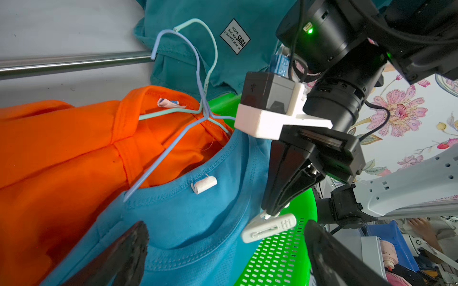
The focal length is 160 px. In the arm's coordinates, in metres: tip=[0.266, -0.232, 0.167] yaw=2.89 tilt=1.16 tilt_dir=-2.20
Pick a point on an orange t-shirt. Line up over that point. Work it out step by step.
Orange t-shirt: at (62, 148)
Spot straight below the gripper: (182, 234)
Error right in the picture ≈ -0.089 m
Error up in the picture ≈ 0.035 m
Picture right, in the arm's axes = (cos(yaw), sin(yaw)) = (cos(2.89), sin(2.89)) = (-0.969, 0.249)
Picture up, in the arm's axes = (-sin(yaw), cos(yaw)) = (-0.249, -0.969)
Move = error right * picture right + error up * picture up = -0.089 * (-0.969, 0.249) + 0.035 * (-0.249, -0.969) = (0.078, -0.056) m
New position = tip + move = (0.266, -0.232) + (0.078, -0.056) = (0.344, -0.288) m
Length of the move = sqrt(0.078^2 + (-0.056)^2) = 0.096 m
Lined up before the move (within 0.02 m)? 0.096 >= 0.02, so no
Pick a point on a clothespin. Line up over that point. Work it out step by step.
Clothespin: at (268, 228)
Spot straight below the gripper: (182, 234)
Error right in the picture ≈ 0.084 m
Error up in the picture ≈ 0.006 m
Picture right, in the arm's axes = (cos(yaw), sin(yaw)) = (cos(2.89), sin(2.89)) = (-0.969, 0.249)
Picture up, in the arm's axes = (-sin(yaw), cos(yaw)) = (-0.249, -0.969)
Move = error right * picture right + error up * picture up = 0.084 * (-0.969, 0.249) + 0.006 * (-0.249, -0.969) = (-0.083, 0.015) m
New position = tip + move = (0.266, -0.232) + (-0.083, 0.015) = (0.183, -0.217) m
Length of the move = sqrt((-0.083)^2 + 0.015^2) = 0.084 m
Lined up before the move (within 0.02 m)? 0.084 >= 0.02, so no
